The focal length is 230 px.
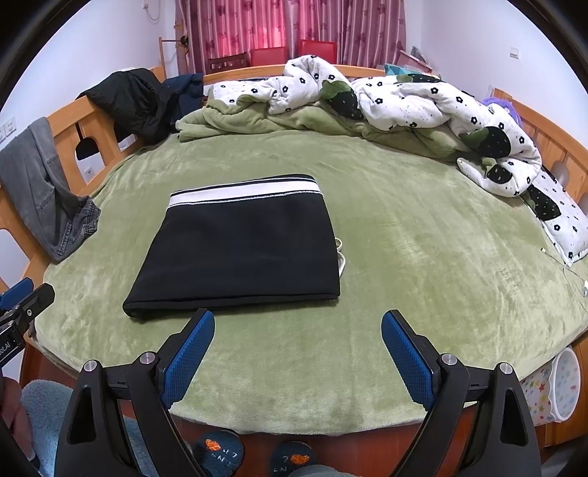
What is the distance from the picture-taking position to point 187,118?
2.558 ft

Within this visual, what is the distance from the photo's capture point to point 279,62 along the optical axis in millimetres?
1620

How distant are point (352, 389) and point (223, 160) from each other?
66.7 centimetres

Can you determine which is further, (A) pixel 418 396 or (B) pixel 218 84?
(B) pixel 218 84

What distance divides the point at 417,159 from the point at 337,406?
0.743 metres

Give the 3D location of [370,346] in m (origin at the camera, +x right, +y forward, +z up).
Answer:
(0.096, 0.270, -0.128)

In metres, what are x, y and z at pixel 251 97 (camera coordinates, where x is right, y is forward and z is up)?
(-0.171, 0.685, 0.565)

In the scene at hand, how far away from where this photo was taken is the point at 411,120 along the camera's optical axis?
22.35 inches

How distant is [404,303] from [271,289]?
0.199 meters

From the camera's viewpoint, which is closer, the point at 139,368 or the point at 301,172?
the point at 139,368

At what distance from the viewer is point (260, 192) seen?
0.412m

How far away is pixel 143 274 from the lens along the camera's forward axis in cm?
31.2

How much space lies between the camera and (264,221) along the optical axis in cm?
36.9

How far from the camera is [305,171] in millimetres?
561

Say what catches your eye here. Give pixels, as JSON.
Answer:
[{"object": "star-patterned basket", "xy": [558, 385]}]

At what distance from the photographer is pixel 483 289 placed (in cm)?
30.6

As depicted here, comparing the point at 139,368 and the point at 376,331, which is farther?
the point at 376,331

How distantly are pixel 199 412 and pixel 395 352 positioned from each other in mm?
259
